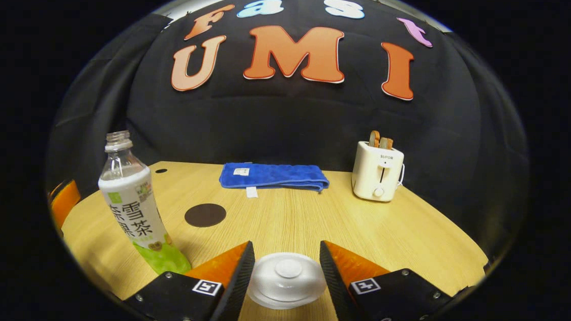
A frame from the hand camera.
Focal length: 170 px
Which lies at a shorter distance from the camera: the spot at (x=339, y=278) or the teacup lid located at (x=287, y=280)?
the spot at (x=339, y=278)
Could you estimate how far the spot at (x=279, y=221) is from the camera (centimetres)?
33.3 cm
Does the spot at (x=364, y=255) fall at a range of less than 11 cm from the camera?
no
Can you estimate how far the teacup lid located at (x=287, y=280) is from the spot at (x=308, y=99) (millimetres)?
657 mm
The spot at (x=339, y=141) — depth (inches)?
26.7 in
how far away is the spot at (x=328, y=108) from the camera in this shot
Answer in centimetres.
62.8 cm
